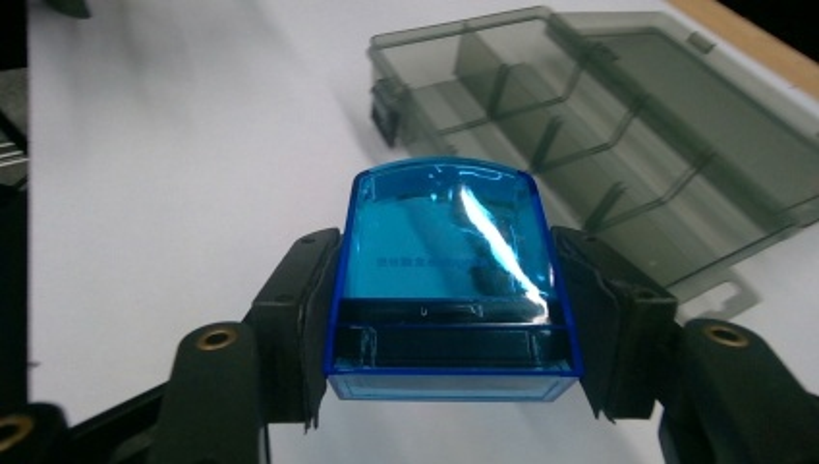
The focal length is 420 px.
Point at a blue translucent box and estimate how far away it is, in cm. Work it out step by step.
Pixel: (452, 325)
Opposite edges: (337, 278), (559, 278)
Size in the image = 559 - 337 = 222 px
Physical size: about 4.6 cm
Distance = focal length * physical size / size in the image = 420 * 4.6 / 222 = 8.7 cm
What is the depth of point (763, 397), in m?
0.052
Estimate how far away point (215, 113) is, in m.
0.256
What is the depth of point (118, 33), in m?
0.290
